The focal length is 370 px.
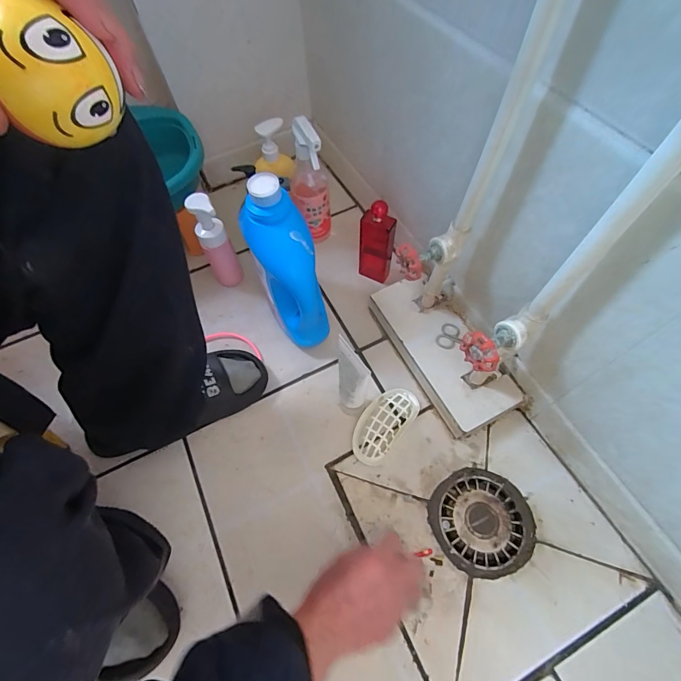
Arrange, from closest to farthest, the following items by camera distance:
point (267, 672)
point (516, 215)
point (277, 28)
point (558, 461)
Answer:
point (267, 672)
point (516, 215)
point (558, 461)
point (277, 28)

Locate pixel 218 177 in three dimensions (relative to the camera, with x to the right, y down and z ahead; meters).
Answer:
(-0.265, -0.351, 0.788)

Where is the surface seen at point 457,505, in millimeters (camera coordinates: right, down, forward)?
(161, 227, 512)

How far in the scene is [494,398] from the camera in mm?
537

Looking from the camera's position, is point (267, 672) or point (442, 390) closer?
point (267, 672)

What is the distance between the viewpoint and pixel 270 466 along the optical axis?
53.7 centimetres

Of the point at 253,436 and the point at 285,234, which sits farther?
the point at 253,436

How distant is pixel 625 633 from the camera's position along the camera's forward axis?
43.0cm

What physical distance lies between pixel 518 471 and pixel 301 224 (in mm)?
455

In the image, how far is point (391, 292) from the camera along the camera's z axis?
0.621m

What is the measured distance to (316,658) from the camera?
1.089 ft

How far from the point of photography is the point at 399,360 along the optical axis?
606 millimetres

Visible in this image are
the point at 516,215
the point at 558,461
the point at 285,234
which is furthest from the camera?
the point at 558,461

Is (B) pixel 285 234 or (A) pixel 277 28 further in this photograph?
(A) pixel 277 28

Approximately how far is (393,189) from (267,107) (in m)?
0.312

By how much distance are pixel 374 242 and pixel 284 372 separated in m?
0.261

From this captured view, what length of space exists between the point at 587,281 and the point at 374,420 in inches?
12.18

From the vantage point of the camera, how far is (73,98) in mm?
179

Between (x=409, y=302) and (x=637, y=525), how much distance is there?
409 mm

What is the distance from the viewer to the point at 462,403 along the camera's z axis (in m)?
0.534

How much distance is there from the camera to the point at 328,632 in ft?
1.124

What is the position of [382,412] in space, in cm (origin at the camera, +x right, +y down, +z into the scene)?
(6.1, 10.5, 53.8)

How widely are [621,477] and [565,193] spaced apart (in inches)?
13.27
